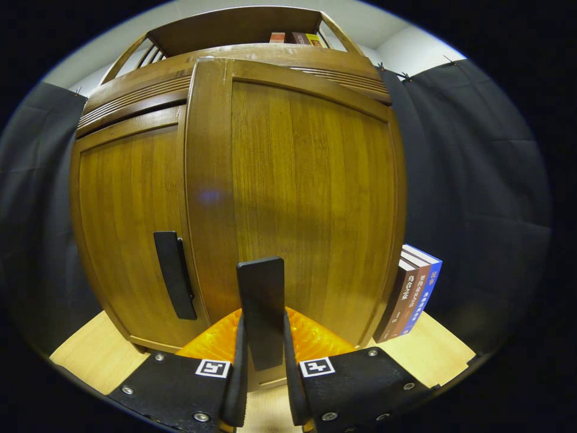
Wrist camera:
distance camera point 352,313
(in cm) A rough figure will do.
26 cm or so.

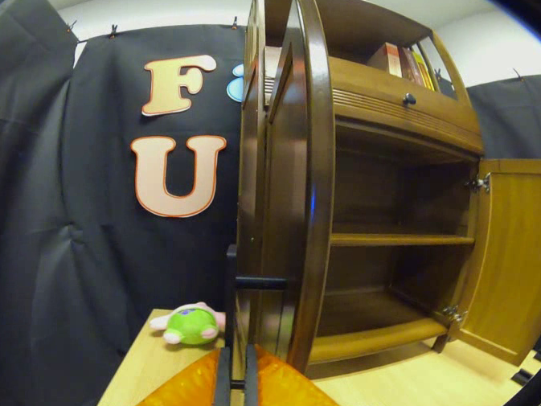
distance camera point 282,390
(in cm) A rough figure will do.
8 cm or so.

